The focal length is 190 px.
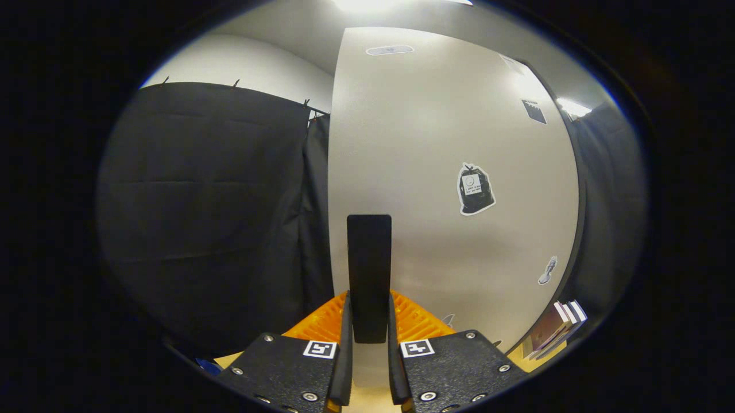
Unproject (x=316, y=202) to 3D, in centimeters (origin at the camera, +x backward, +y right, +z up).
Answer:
(-101.0, -30.8, 7.5)

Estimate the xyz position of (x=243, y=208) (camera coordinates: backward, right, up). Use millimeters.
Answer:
(-770, -630, 31)

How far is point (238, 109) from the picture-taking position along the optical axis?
68.7 centimetres

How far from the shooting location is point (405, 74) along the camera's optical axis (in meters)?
0.144

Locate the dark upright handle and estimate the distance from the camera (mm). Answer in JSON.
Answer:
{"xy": [369, 270], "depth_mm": 129}

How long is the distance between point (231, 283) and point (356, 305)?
2.949ft

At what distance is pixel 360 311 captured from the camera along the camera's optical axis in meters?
0.131

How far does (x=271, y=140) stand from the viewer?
2.956 ft

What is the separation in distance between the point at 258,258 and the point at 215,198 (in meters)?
0.406

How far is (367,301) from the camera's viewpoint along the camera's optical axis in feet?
0.428

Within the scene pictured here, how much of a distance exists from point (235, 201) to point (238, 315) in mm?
667

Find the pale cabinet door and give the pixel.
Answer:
(436, 149)

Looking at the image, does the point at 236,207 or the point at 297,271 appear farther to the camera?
the point at 297,271

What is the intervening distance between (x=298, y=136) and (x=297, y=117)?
178 mm

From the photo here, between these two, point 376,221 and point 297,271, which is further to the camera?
point 297,271

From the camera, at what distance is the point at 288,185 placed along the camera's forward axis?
39.02 inches

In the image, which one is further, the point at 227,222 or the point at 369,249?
the point at 227,222

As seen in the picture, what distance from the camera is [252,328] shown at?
657 millimetres

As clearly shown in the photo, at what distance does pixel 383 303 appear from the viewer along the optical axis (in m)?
0.131
